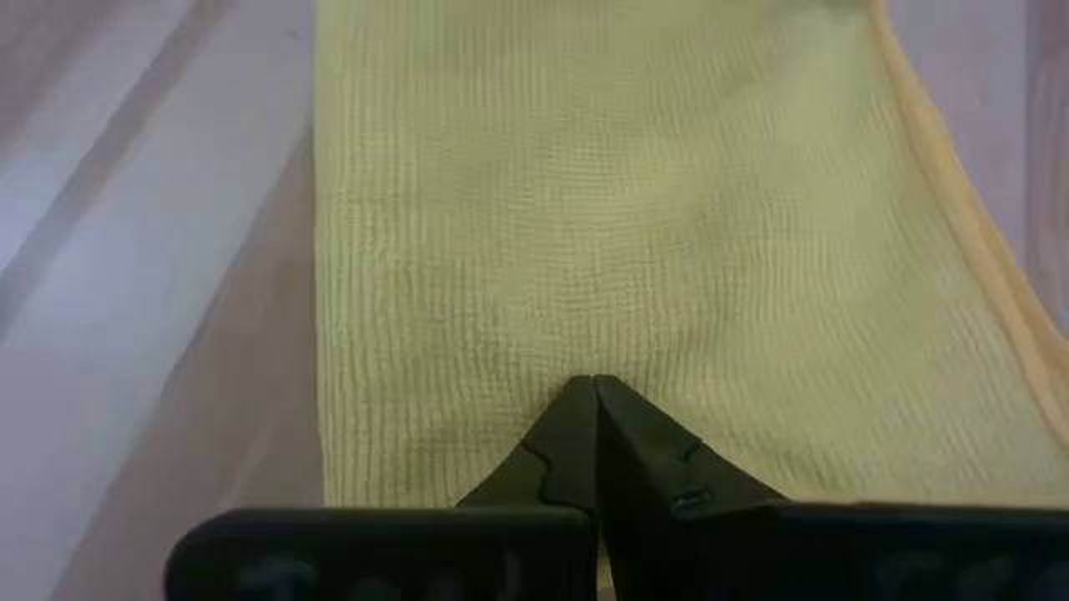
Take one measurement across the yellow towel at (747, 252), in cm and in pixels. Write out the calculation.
Actual size: about 15.0 cm
Edge pixels: (318, 252), (1006, 252)
Size in the image = 1006 - 318 = 688 px
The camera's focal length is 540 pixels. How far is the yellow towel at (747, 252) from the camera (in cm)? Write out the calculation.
Distance = focal length * actual size / size in the image = 540 * 15.0 / 688 = 11.8 cm
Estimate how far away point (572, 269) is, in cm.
11.4
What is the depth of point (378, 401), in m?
0.104
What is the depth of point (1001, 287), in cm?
11.8
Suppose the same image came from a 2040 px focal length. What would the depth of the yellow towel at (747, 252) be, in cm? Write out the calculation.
Distance = focal length * actual size / size in the image = 2040 * 15.0 / 688 = 44.5 cm
